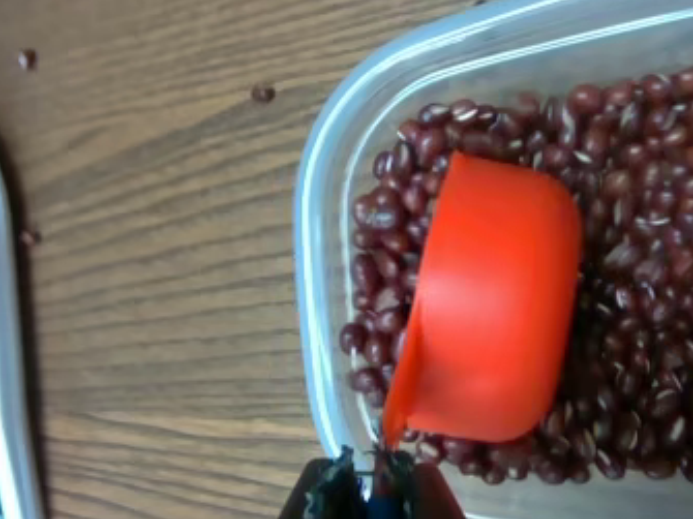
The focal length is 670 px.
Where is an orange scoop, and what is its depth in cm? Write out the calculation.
Pixel: (474, 379)
Edge pixels: (460, 438), (528, 169)
Span in the image = sqrt((528 - 460)**2 + (438 - 169)**2) = 277 px
Physical span ~ 5.8 cm
Distance = focal length * physical span / span in the image = 670 * 5.8 / 277 = 14.0 cm
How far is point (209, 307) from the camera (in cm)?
25.5
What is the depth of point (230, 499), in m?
0.252
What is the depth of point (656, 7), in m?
0.129
